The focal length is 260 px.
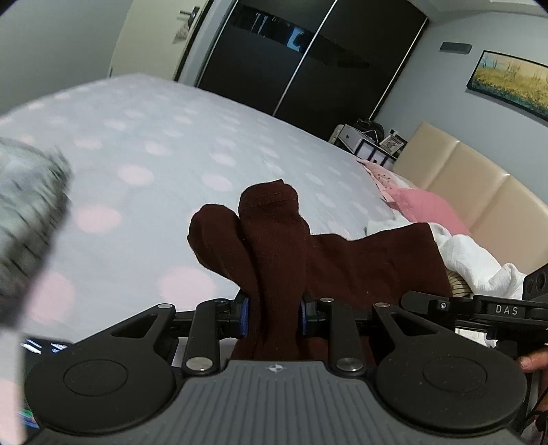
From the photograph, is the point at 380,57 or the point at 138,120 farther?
the point at 380,57

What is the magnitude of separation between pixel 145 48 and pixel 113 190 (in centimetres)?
221.7

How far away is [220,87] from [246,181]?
1.973 m

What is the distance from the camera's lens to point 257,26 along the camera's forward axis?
179.2cm

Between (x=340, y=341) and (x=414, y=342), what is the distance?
0.023 meters

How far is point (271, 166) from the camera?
0.781 meters

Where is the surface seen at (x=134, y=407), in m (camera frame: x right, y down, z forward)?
(-0.032, 0.040, 0.040)

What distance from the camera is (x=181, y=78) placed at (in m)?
1.943

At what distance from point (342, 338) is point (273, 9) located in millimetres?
2595

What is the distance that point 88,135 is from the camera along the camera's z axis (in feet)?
1.498

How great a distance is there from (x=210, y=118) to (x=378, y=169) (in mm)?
977

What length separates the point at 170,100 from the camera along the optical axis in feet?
2.982

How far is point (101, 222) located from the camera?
1.029ft

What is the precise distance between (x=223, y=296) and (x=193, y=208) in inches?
7.35

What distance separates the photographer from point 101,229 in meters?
0.304

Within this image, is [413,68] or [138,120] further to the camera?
[413,68]

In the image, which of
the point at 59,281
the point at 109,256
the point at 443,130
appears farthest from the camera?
the point at 443,130

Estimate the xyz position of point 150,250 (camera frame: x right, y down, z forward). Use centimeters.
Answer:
(-17.6, 3.2, 32.6)

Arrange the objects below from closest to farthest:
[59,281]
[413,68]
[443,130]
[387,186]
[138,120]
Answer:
[59,281] → [138,120] → [387,186] → [443,130] → [413,68]

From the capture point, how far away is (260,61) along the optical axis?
1.995 metres

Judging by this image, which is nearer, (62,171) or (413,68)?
(62,171)

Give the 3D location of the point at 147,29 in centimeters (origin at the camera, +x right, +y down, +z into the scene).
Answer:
(-116.4, -179.1, 154.9)

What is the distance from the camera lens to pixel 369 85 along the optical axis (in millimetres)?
2168
